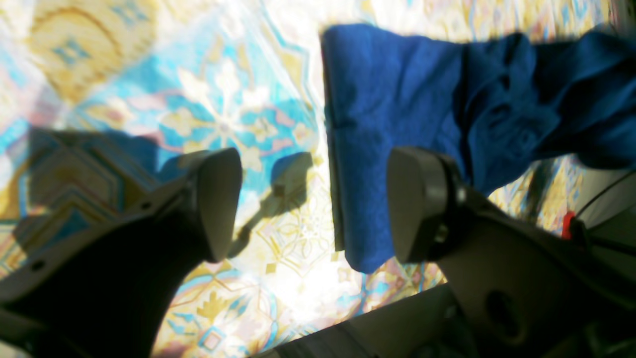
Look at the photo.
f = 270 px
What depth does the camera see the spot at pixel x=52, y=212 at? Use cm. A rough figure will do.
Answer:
11 cm
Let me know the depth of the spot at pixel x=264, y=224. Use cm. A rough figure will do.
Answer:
17 cm
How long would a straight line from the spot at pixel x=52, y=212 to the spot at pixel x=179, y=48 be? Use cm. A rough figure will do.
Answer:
9 cm
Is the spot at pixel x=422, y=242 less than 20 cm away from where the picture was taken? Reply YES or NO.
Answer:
YES
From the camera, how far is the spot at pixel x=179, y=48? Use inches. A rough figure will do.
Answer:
5 in
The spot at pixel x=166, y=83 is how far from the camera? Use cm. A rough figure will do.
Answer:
13 cm
